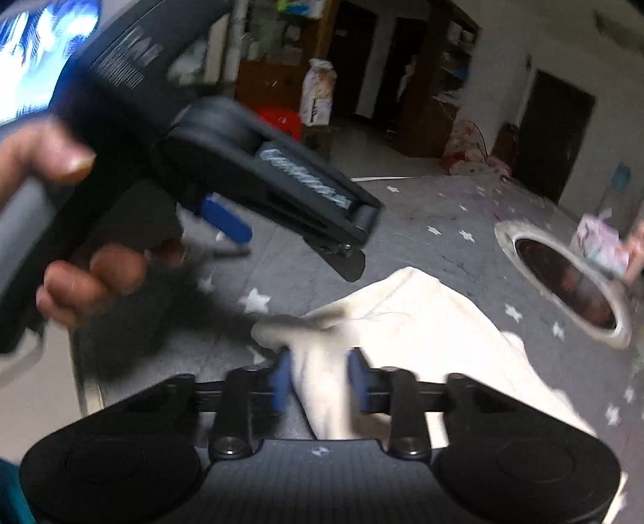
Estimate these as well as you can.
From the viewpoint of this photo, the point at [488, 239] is 405 mm away.
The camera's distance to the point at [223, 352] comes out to 176 mm.
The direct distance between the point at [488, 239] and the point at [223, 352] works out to 391 mm.
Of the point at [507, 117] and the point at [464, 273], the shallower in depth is the point at [464, 273].
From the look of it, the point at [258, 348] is 185 mm from the camera.
